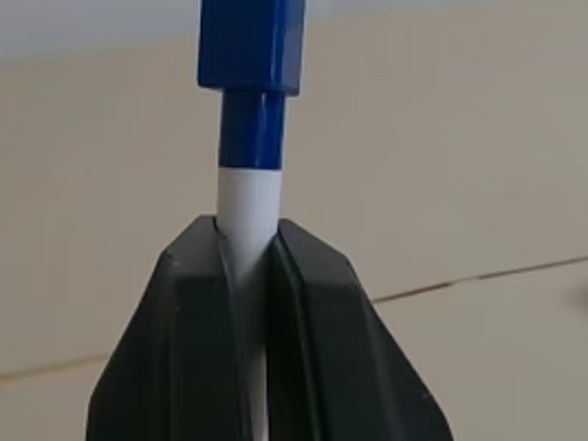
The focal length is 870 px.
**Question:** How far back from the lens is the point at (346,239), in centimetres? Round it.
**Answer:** 53 centimetres

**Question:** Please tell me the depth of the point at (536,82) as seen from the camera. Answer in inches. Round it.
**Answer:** 31 inches

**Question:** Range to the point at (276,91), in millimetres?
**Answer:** 117 millimetres

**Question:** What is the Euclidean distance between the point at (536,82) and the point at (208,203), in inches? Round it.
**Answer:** 14 inches

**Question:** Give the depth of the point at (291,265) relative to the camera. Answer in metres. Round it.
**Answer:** 0.11 metres

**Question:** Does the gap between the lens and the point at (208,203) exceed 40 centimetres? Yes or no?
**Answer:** yes

